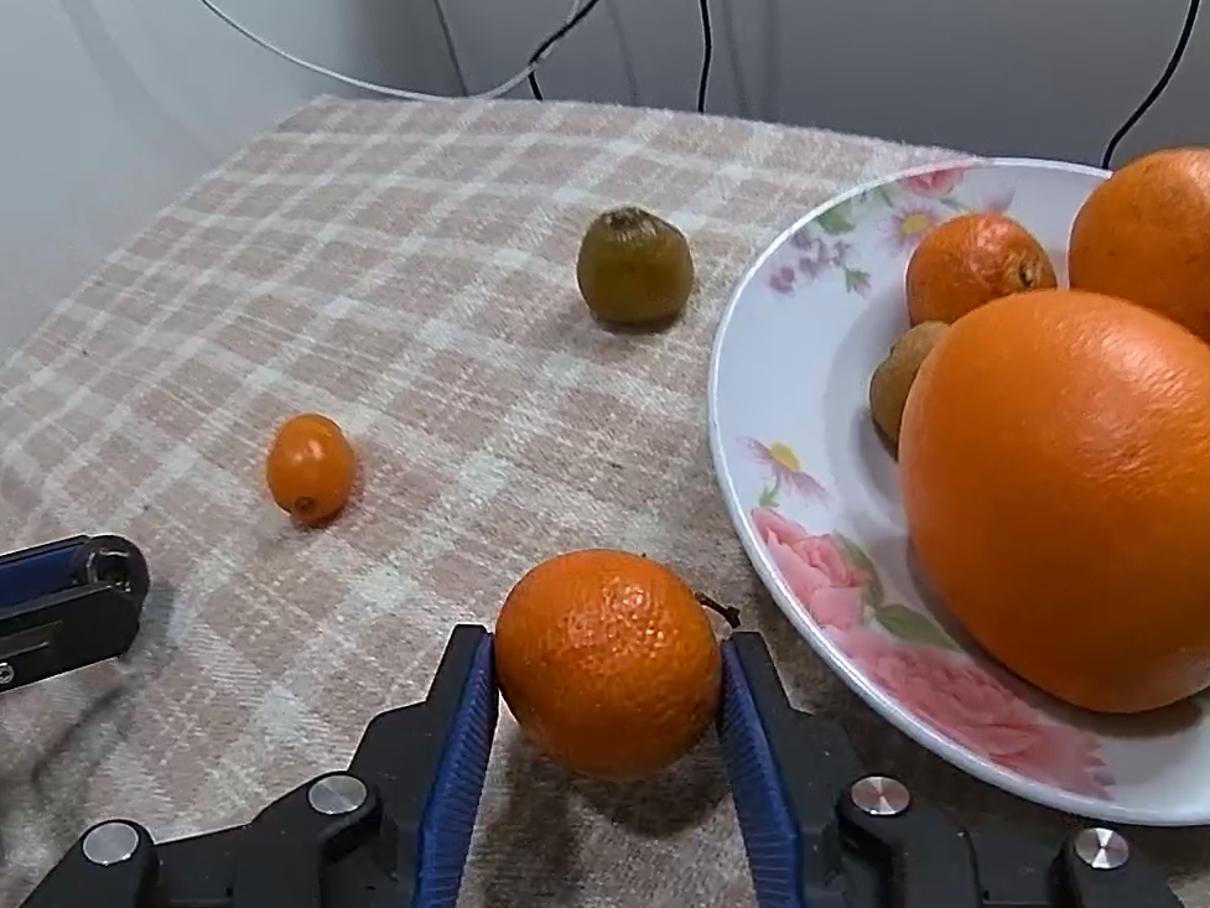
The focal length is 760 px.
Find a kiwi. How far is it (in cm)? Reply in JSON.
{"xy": [638, 276], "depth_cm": 20.3}
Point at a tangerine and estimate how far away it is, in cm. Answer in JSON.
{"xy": [1099, 517], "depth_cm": 8.7}
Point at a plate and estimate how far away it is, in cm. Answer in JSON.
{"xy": [803, 461], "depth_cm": 14.6}
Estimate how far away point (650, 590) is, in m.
0.11
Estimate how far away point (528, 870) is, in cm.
12.3
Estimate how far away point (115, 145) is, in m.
0.34
